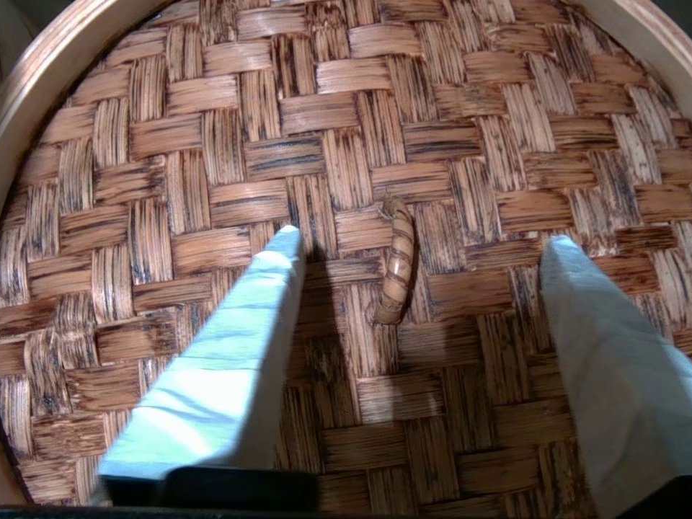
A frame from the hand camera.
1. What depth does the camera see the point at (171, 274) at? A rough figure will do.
Estimated at 0.15 metres.
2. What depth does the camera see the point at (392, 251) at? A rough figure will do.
Estimated at 0.14 metres.
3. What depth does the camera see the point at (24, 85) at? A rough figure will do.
Estimated at 0.16 metres.
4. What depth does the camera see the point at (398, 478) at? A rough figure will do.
Estimated at 0.14 metres.
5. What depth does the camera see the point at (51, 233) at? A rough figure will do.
Estimated at 0.16 metres.
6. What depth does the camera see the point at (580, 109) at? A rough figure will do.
Estimated at 0.16 metres.
